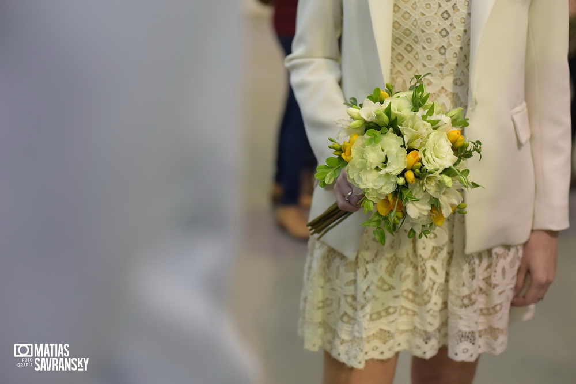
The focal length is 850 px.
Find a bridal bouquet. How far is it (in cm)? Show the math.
Position in the image: (400, 162)
Opposite edges: (320, 236), (455, 108)
Size in the image = √((455 - 320)² + (236 - 108)²) = 186 px
True size ≈ 31.1 cm
Depth = focal length · true size / size in the image = 850 · 31.1 / 186 = 142.1 cm
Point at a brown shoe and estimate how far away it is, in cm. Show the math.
Position in the image: (292, 221)
Opposite edges: (279, 206), (307, 239)
Size in the image = √((307 - 279)² + (239 - 206)²) = 43 px
True size ≈ 19.2 cm
Depth = focal length · true size / size in the image = 850 · 19.2 / 43 = 379.5 cm
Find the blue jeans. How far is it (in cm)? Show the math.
Position in the image: (292, 144)
Opposite edges: (288, 36), (293, 203)
Size in the image = √((293 - 288)² + (203 - 36)²) = 167 px
True size ≈ 74.3 cm
Depth = focal length · true size / size in the image = 850 · 74.3 / 167 = 378.2 cm
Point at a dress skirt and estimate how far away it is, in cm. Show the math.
Position in the image: (408, 297)
Opposite edges: (301, 305), (533, 307)
Size in the image = √((533 - 301)² + (307 - 305)²) = 232 px
True size ≈ 47.1 cm
Depth = focal length · true size / size in the image = 850 · 47.1 / 232 = 172.6 cm
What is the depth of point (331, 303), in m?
1.781
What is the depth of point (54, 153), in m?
0.873
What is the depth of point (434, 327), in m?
1.750
